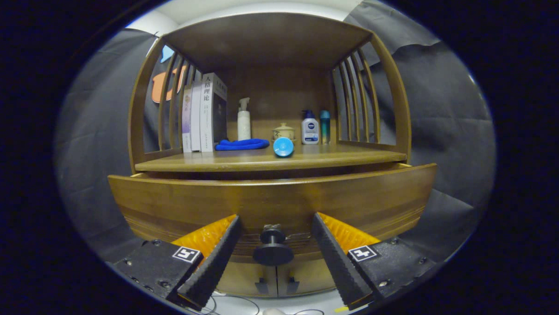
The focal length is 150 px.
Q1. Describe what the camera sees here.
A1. A gripper with orange and black jaws is in front of a wooden cabinet, with a dark knob between the jaws. Above the drawer, an open shelf holds books, bottles, a small lidded jar and a blue item. Dark grey sheets hang on both sides.

Q2. From where the camera sits, does the spot at pixel (279,48) lie nearer than the spot at pixel (201,211)? Write 1 for yes and 0 for no.
A2. 0

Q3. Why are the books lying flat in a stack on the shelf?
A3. They aren't; they're standing upright.

Q4. What's the camera's distance to the blue cloth seen at (242,144)? Answer in m. Tell me briefly.
A4. The depth is 0.441 m.

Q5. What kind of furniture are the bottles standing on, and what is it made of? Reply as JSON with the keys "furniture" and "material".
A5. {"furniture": "cabinet shelf", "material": "wood"}

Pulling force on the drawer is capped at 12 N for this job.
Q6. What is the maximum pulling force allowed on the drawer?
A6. 12 N

Q7. Tell me the distance from the camera to the small lidded jar seen at (283,131). Answer in m. Tell me briefly.
A7. Its depth is about 0.519 m.

